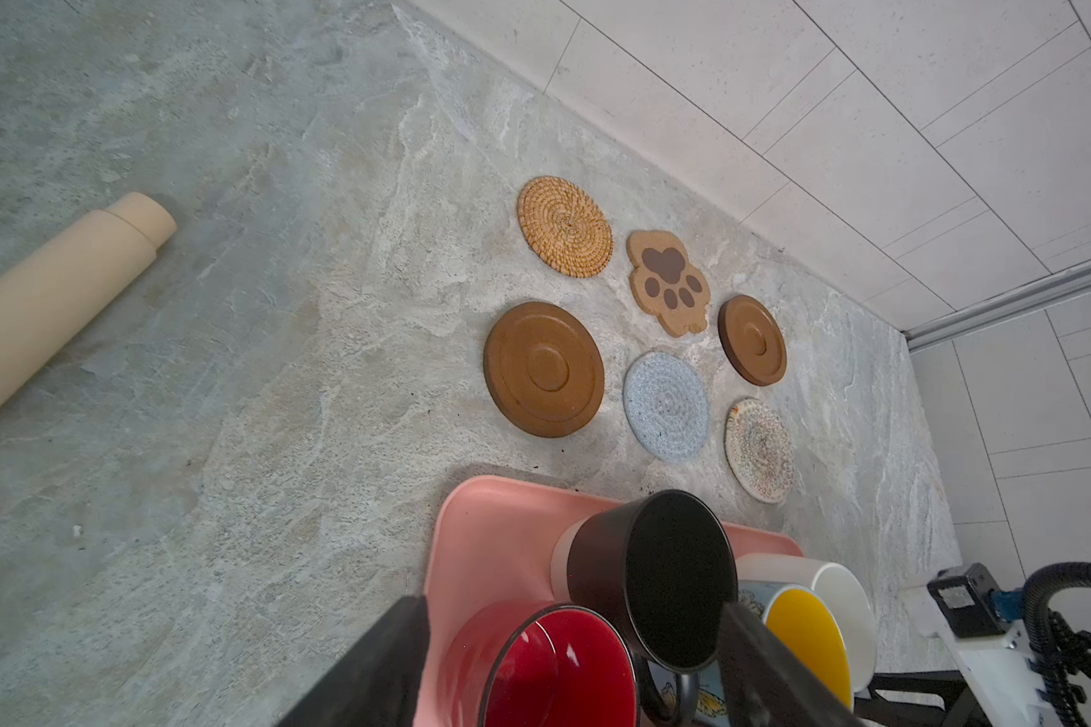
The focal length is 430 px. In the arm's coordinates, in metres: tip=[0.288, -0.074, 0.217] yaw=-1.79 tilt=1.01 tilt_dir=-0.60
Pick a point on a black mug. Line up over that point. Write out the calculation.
Black mug: pixel (644, 563)
Where the gripper would land: (391, 601)
Gap right in the picture ≈ 0.158 m
Gap up in the picture ≈ 0.020 m
Picture right, in the arm's axes = (cos(yaw), sin(yaw)) = (cos(-1.79), sin(-1.79)) = (-0.217, -0.976)
Picture up, in the arm's axes = (-sin(yaw), cos(yaw)) = (0.976, -0.217)
Move = gap right × picture right + gap up × picture up = 0.158 × (-0.217, -0.976) + 0.020 × (0.976, -0.217) = (-0.015, -0.159) m
Target = tip + move = (0.288, -0.074) + (-0.015, -0.159) = (0.273, -0.233) m
Distance to move = √((-0.015)² + (-0.159)²) = 0.160 m
Lined up to begin with (within 0.02 m)? 0.160 ≥ 0.02, so no
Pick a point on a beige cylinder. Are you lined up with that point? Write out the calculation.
Beige cylinder: pixel (112, 244)
Where the gripper would land: (391, 601)
Gap right in the picture ≈ -0.171 m
Gap up in the picture ≈ 0.161 m
Picture right, in the arm's axes = (cos(yaw), sin(yaw)) = (cos(-1.79), sin(-1.79)) = (-0.217, -0.976)
Picture up, in the arm's axes = (-sin(yaw), cos(yaw)) = (0.976, -0.217)
Move = gap right × picture right + gap up × picture up = -0.171 × (-0.217, -0.976) + 0.161 × (0.976, -0.217) = (0.194, 0.132) m
Target = tip + move = (0.288, -0.074) + (0.194, 0.132) = (0.482, 0.058) m
Distance to move = √(0.194² + 0.132²) = 0.235 m
Lined up (within 0.02 m)? 0.235 ≥ 0.02, so no
